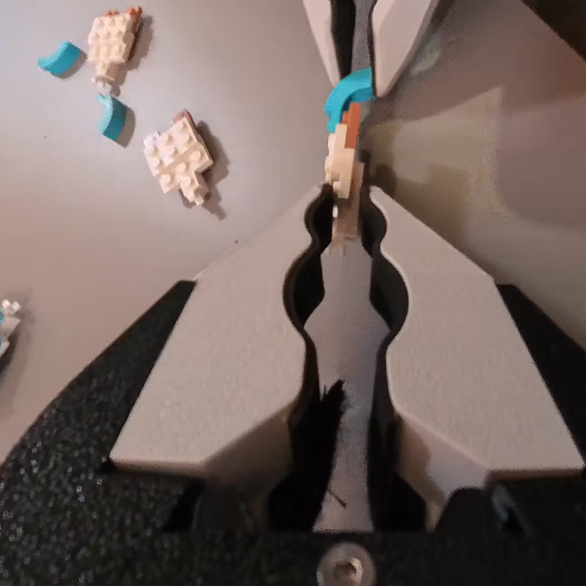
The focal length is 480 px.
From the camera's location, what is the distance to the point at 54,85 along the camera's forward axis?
0.913 feet

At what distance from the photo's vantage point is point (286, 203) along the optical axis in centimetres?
17.7

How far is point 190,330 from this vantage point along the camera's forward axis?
0.288 feet

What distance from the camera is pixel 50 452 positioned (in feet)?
0.236

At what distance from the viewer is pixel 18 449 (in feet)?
0.239

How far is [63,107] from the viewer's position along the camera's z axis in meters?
0.268

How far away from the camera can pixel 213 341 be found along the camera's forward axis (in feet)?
0.279

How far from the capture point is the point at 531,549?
2.09 inches

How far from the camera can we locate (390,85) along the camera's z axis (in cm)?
15.1
